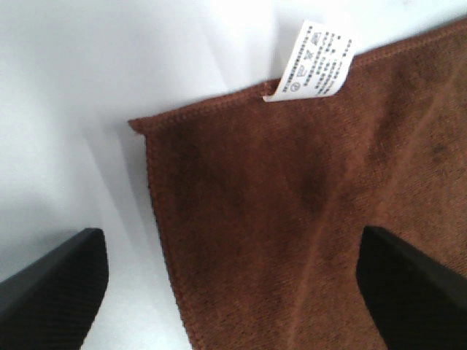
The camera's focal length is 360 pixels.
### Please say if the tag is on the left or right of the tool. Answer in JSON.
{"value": "right"}

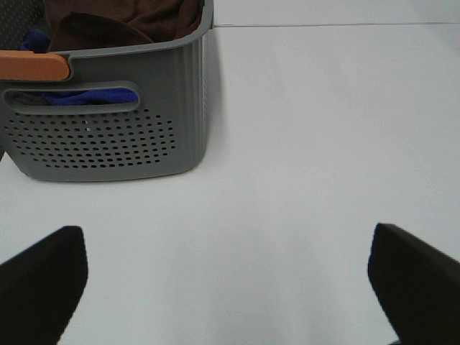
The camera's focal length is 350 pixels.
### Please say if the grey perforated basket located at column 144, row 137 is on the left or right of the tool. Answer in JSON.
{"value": "left"}

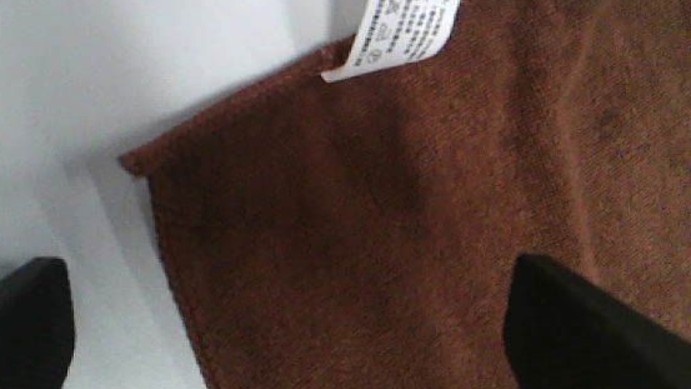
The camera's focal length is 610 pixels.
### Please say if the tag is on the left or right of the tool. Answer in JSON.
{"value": "right"}

